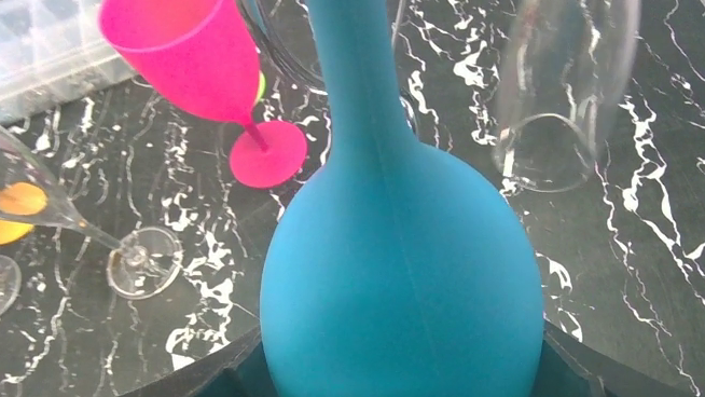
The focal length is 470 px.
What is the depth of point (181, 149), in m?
0.456
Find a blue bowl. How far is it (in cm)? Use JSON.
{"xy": [403, 324], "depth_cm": 8.4}
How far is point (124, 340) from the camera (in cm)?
38.8
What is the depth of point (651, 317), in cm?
34.8
